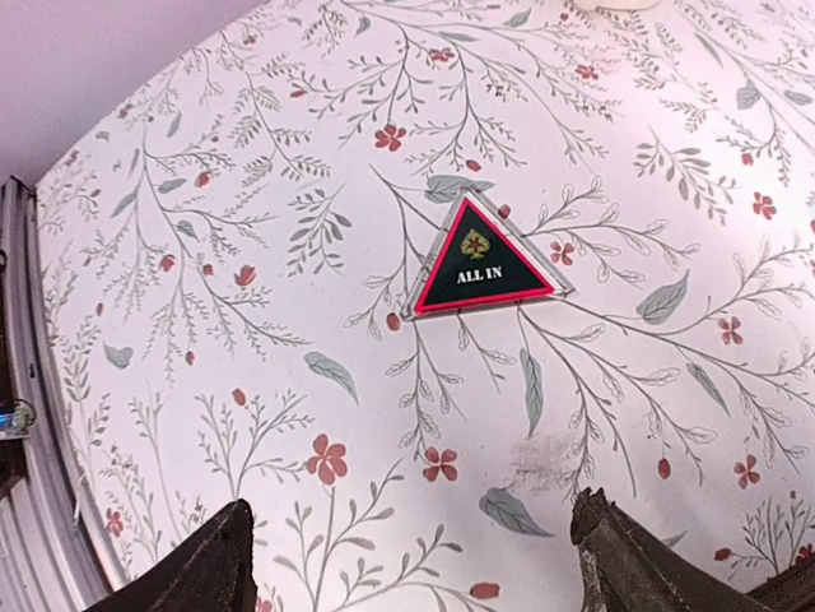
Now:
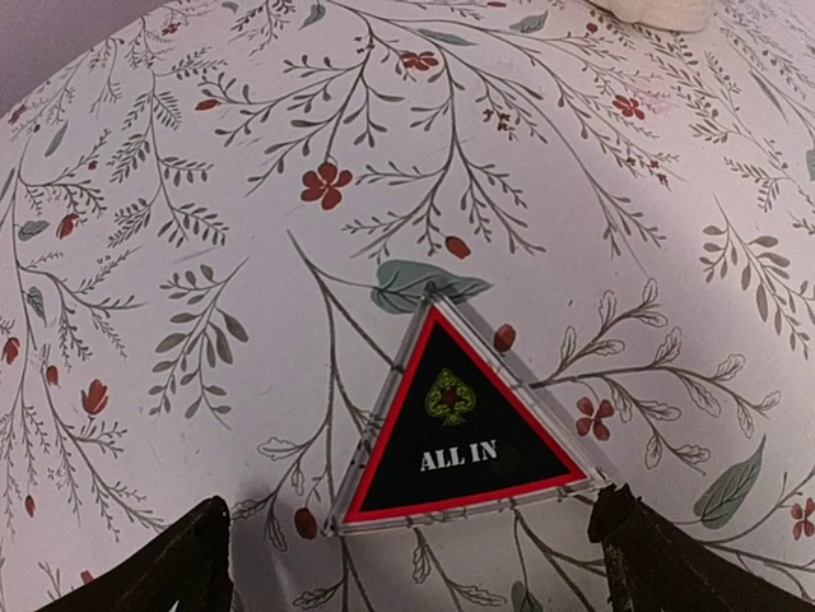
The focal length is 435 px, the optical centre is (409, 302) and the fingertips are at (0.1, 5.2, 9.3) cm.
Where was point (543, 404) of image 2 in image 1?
[529, 246]
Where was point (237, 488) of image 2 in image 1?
[349, 308]
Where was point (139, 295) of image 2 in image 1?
[272, 211]
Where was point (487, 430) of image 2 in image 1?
[496, 261]
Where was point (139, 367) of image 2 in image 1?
[278, 252]
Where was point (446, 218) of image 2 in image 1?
[466, 150]
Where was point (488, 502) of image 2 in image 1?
[499, 301]
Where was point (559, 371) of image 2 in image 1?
[538, 228]
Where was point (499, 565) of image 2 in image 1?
[511, 338]
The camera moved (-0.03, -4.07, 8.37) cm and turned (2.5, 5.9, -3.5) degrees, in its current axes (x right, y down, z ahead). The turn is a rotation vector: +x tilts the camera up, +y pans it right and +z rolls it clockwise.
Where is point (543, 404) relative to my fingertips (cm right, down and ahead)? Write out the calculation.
In image 1: (529, 246)
Lens distortion: small
Corrected for the turn = (529, 246) rotated by (-2.5, -5.9, 3.5) degrees = (484, 272)
Shift in y = 272 − 404 = -132 px
Pixels from centre = 272 − 302 = -30 px
Depth = (focal length × move down − pixels from centre × move ahead) ÷ shift = (435 × (-4.07) − (-30) × 8.37) ÷ (-132) = (-1770.45 − (-251.1)) ÷ (-132) = -1519.35 ÷ (-132) = 11.5 cm
Right of the camera ≈ 3.7 cm
Down from the camera ≈ 2.8 cm
From the fingertips = (right, down, depth) − fingertips = (3.7, 2.8, 11.5) − (0.1, 5.2, 9.3) = (3.6, -2.4, 2.2) cm
Between the fingers? no
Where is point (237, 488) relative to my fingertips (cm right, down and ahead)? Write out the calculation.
In image 1: (349, 308)
Lens distortion: too large to triangulate
Depth ≈ 10.2 cm
Right of the camera ≈ -4.6 cm
Down from the camera ≈ 4.9 cm
From the fingertips = (right, down, depth) − fingertips = (-4.6, 4.9, 10.2) − (0.1, 5.2, 9.3) = (-4.7, -0.3, 0.9) cm
Between the fingers? maybe
